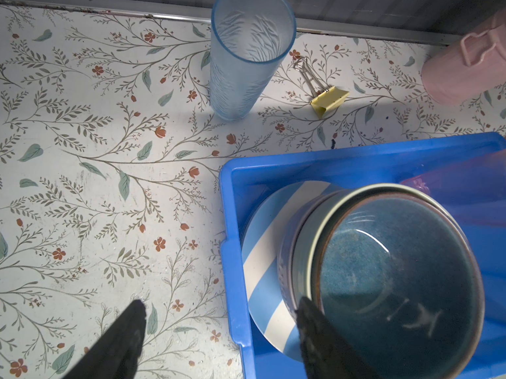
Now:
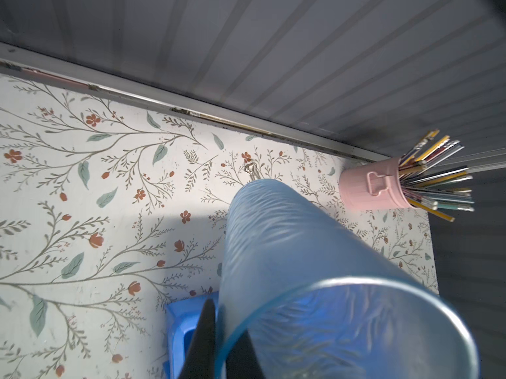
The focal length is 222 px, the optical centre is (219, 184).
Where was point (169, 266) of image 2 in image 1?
[223, 156]
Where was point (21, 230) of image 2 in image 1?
[107, 123]
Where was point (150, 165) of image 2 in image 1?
[199, 70]
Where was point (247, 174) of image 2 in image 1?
[297, 71]
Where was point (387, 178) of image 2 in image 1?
[492, 33]
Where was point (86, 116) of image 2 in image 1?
[144, 35]
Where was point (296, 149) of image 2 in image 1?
[357, 41]
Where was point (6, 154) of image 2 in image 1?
[93, 69]
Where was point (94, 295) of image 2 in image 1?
[162, 175]
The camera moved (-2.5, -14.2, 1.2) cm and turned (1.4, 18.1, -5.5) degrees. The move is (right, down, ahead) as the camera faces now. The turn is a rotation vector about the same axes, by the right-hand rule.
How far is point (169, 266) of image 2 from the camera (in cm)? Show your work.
Same point in image 1: (223, 156)
Lens distortion: small, but non-square pixels can throw off triangulation
Depth ≈ 30.7 cm
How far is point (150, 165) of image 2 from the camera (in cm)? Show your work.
Same point in image 1: (199, 70)
Lens distortion: small, but non-square pixels can throw off triangulation
Depth ≈ 31.6 cm
